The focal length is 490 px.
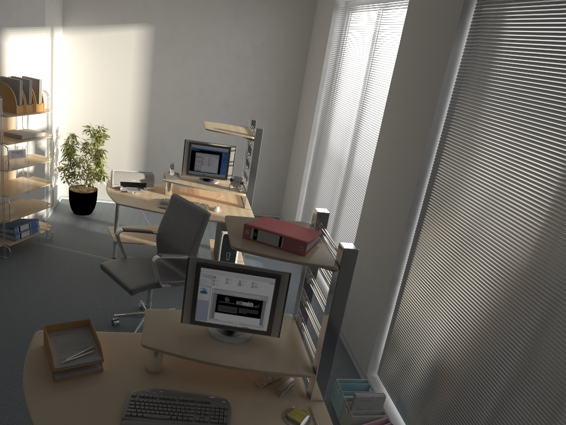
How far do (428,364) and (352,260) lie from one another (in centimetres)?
135

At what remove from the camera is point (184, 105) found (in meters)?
6.36

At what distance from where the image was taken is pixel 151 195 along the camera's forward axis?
4926 millimetres

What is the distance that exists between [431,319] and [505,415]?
0.80 m

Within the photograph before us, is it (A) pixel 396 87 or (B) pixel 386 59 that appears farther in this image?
(B) pixel 386 59

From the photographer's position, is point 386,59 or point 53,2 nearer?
point 386,59

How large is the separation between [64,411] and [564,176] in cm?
242

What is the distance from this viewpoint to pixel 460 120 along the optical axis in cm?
302

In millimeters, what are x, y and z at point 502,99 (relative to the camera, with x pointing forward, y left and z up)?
(2645, -1183, 610)

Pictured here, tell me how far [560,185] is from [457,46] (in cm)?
126

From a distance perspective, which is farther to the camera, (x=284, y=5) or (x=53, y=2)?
(x=284, y=5)

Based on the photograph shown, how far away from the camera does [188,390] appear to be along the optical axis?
237 centimetres

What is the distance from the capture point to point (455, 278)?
9.56 ft

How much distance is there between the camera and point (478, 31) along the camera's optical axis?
2908 millimetres

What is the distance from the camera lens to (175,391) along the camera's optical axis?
7.62 feet

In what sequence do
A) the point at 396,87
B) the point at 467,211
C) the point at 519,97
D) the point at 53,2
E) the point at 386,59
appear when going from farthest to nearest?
the point at 53,2 → the point at 386,59 → the point at 396,87 → the point at 467,211 → the point at 519,97

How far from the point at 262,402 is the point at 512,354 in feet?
4.08

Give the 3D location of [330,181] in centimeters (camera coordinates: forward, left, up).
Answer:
(530, -51, 34)

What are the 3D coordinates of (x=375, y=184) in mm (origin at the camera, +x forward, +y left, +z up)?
(3989, -753, 227)

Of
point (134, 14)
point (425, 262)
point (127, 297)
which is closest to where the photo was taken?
point (425, 262)

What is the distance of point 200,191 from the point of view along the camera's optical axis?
5296 mm

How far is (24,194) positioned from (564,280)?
517 cm

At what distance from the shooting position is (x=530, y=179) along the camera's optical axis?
239cm
